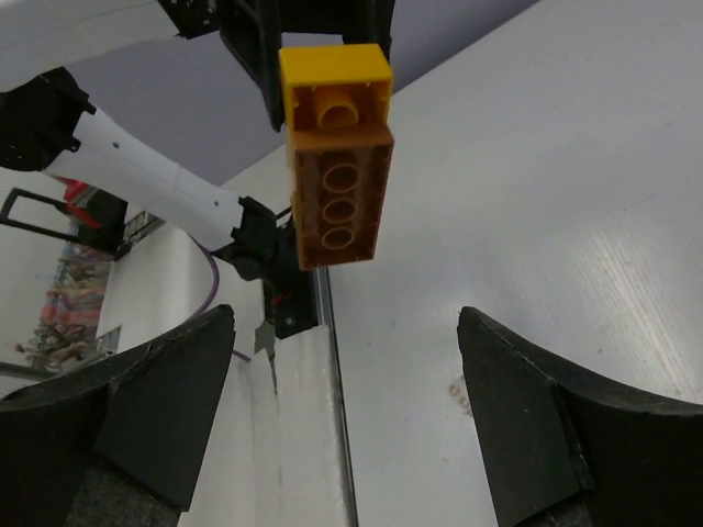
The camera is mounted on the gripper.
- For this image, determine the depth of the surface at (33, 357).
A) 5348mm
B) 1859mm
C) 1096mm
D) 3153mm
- B)
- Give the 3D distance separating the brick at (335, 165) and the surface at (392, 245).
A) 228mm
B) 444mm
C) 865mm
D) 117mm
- B)
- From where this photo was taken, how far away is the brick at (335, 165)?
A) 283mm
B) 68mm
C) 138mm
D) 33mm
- C)
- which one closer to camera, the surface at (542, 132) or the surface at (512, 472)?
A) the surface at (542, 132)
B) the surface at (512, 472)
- B)
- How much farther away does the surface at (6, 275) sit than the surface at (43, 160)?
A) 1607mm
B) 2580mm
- A)
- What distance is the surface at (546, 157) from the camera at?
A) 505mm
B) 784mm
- A)
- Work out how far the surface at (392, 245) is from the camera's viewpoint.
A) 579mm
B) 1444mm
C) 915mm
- A)
